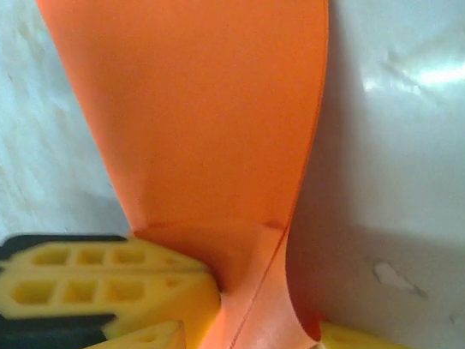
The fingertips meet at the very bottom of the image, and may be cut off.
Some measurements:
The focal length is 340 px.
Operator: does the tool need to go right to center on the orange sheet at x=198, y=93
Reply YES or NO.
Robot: NO.
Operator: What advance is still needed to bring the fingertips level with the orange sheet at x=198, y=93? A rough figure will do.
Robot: 1 in.
